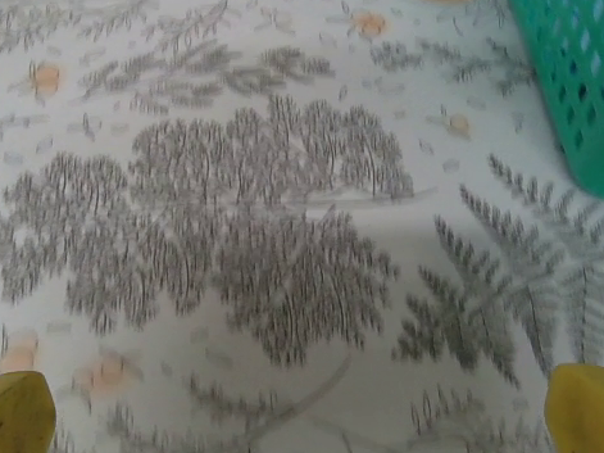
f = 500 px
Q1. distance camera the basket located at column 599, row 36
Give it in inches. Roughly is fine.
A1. The camera is 6 in from the basket located at column 599, row 36.

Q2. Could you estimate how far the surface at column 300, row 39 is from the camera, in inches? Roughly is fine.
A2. I'd estimate 9 in.

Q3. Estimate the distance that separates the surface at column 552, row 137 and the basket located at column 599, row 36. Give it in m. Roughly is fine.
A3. approx 0.06 m

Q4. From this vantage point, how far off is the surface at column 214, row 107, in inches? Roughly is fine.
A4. The camera is 8 in from the surface at column 214, row 107.

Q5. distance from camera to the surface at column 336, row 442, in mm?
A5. Roughly 151 mm from the viewpoint.

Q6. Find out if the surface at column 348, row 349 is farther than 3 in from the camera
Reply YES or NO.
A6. YES

